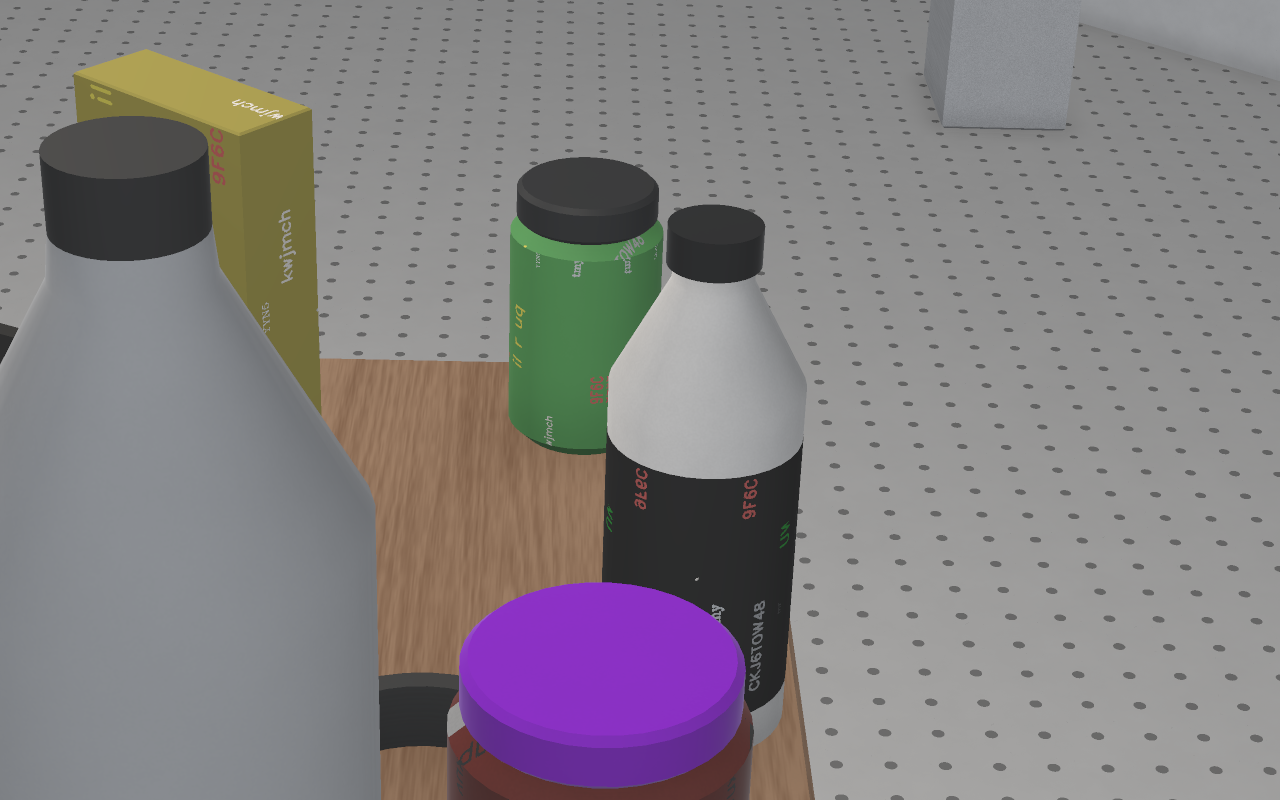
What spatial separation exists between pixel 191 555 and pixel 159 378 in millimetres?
33

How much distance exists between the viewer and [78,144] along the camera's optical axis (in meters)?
0.44

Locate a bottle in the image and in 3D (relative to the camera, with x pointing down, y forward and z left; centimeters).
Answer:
(710,447), at (1.5, 74.0, -2.2)

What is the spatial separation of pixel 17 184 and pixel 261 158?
7.979ft

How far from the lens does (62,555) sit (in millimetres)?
435

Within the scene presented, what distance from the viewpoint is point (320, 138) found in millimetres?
3332

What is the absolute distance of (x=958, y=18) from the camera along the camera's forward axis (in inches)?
132.55

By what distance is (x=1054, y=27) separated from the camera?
11.076ft

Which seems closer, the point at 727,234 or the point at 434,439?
the point at 727,234

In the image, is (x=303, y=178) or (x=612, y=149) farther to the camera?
(x=612, y=149)

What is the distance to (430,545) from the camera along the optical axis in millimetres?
907

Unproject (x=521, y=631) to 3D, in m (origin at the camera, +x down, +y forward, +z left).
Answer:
(0.056, 0.588, 0.029)

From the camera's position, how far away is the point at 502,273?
2969 mm

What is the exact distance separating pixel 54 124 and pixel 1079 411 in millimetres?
1506

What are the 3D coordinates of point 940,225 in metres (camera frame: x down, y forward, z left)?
(-0.228, 3.144, -0.392)

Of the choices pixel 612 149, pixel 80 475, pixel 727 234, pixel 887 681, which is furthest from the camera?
pixel 612 149

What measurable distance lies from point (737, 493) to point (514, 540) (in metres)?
0.18

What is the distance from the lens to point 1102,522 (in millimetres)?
2490
